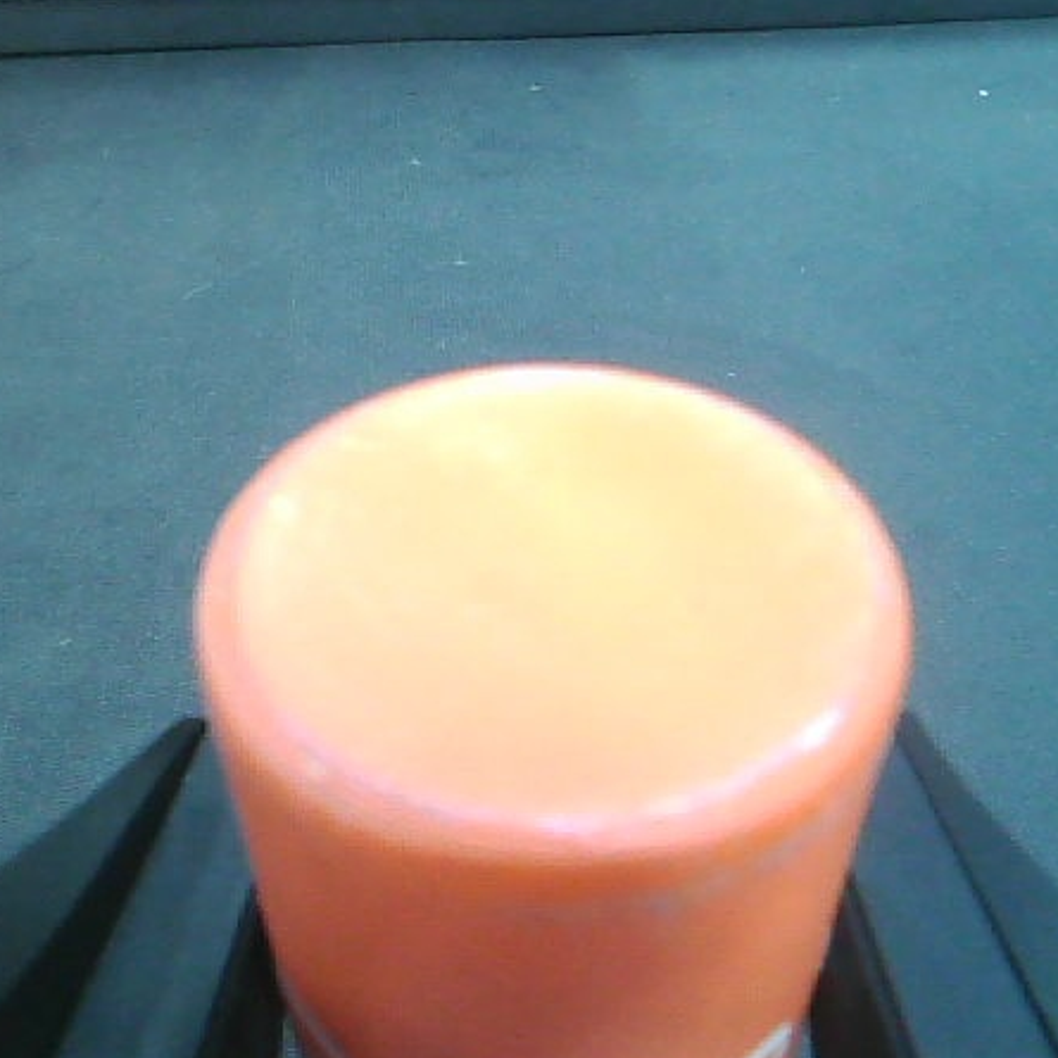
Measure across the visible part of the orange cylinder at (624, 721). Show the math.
True span ≈ 4.3 cm
Edge pixels: (210, 721), (895, 721)
Span in the image = 895 - 210 = 685 px
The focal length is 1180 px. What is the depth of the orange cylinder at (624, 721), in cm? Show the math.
Depth = focal length × true span / span in the image = 1180 × 4.3 / 685 = 7.4 cm
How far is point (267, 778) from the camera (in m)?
0.07
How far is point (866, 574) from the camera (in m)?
0.08
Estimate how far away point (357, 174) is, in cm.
72.4
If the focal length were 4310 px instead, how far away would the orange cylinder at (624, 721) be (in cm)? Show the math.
Depth = focal length × true span / span in the image = 4310 × 4.3 / 685 = 27.1 cm
